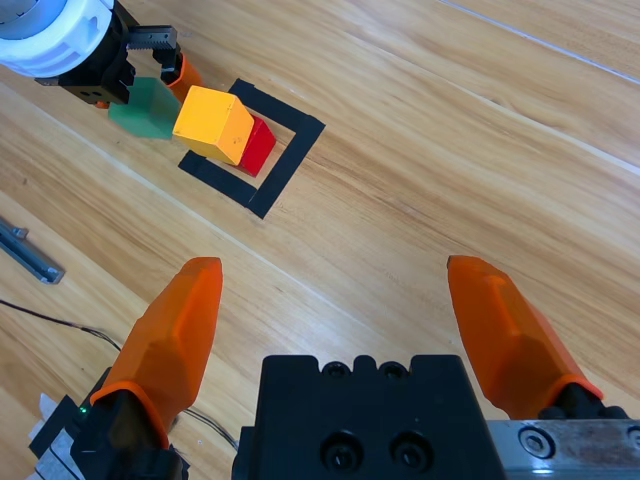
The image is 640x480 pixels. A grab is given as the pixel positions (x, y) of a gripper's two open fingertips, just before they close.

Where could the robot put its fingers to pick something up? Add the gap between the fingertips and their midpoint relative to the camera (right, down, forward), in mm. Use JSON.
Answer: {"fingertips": [[218, 184], [232, 86]], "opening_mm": 84, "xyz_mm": [-75, -90, 311]}

